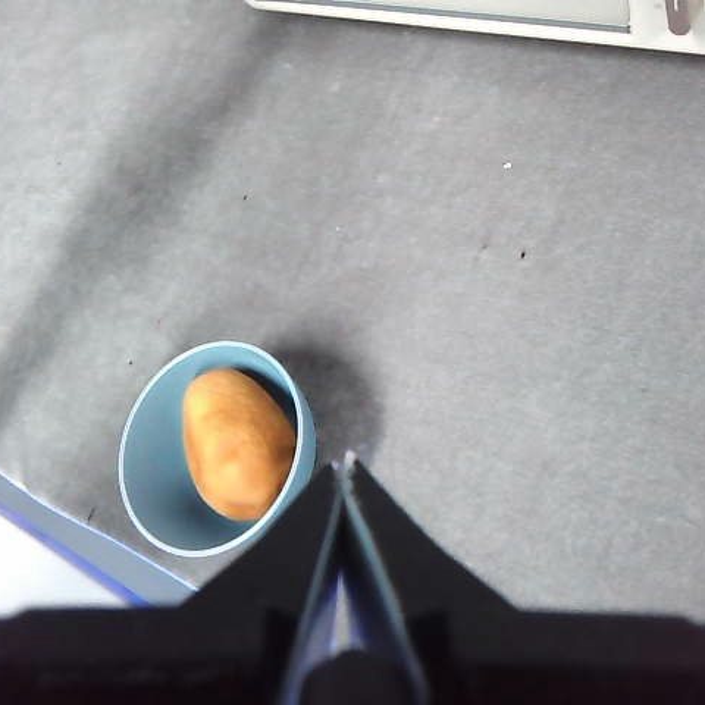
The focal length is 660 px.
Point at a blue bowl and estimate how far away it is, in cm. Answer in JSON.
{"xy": [168, 510], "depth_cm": 38.9}
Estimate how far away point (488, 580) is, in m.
0.341
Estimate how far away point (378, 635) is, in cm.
8.9
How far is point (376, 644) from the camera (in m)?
0.091
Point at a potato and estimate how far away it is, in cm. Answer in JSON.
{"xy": [240, 441], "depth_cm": 35.7}
